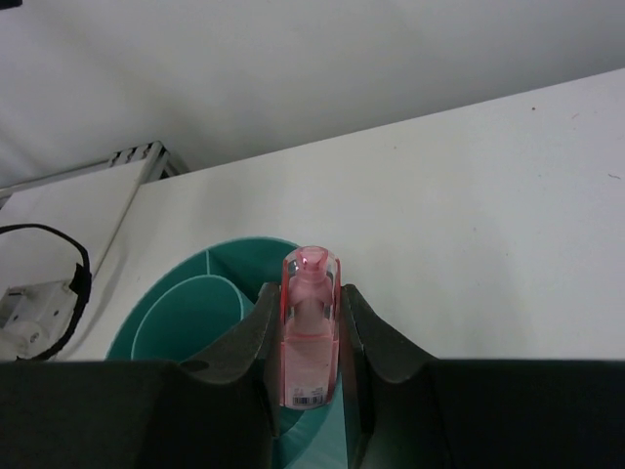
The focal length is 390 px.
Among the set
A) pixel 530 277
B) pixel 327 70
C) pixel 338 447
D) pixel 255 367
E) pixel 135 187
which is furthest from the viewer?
pixel 135 187

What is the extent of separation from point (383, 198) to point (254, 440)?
30.3 centimetres

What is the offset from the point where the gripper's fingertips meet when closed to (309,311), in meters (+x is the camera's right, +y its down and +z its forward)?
(-0.001, 0.005, -0.004)

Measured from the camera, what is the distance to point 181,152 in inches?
23.67

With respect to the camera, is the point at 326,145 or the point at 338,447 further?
the point at 326,145

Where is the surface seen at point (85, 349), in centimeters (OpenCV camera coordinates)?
(-22.7, 10.7, 36.9)

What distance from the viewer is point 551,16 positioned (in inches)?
16.37

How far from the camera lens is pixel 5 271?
0.489m

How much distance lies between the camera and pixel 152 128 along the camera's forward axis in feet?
1.874

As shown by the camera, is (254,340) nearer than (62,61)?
Yes

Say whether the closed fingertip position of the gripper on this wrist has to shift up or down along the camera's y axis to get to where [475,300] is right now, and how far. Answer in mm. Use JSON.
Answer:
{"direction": "down", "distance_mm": 22}

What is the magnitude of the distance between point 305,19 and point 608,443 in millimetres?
488

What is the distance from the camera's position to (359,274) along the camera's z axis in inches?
12.47

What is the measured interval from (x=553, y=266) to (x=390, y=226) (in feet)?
0.417

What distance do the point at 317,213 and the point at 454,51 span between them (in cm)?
26.5

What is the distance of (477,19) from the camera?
0.422 metres

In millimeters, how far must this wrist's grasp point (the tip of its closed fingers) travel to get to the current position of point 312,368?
33

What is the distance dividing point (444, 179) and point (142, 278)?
32.0 centimetres

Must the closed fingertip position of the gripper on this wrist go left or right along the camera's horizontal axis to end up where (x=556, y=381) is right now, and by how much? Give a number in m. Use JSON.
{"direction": "right", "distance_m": 0.023}

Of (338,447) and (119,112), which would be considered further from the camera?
(119,112)

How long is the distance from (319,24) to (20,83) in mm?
431

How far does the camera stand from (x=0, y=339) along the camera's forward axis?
35.7 centimetres

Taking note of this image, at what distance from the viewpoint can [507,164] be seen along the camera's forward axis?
0.335 m

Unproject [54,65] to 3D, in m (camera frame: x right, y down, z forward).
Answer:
(-0.353, -0.231, 0.506)

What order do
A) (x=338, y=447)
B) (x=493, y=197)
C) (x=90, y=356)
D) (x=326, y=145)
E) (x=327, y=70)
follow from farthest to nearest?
(x=327, y=70)
(x=326, y=145)
(x=90, y=356)
(x=493, y=197)
(x=338, y=447)

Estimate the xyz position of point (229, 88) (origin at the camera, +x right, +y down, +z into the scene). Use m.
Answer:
(-0.121, -0.201, 0.510)

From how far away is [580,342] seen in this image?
0.233 metres
